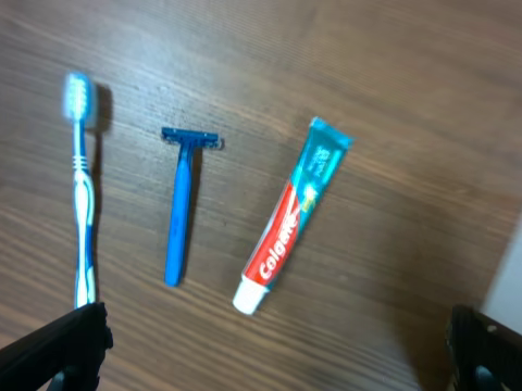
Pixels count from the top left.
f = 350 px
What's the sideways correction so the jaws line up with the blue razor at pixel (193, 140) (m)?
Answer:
0.060 m to the left or so.
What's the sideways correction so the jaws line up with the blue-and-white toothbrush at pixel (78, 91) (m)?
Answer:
0.137 m to the left or so.
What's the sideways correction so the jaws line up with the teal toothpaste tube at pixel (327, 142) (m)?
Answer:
0.035 m to the right or so.
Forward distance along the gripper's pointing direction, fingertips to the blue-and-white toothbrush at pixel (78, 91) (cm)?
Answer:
17.7 cm ahead.
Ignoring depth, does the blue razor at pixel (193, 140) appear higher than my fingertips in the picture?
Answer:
Yes.
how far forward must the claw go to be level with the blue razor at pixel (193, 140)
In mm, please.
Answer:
169 mm.
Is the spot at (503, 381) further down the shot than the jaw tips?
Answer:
Yes.
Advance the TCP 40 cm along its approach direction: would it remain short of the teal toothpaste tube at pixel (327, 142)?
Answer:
no
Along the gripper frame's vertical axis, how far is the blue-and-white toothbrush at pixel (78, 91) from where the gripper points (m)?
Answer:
It's 0.031 m up.
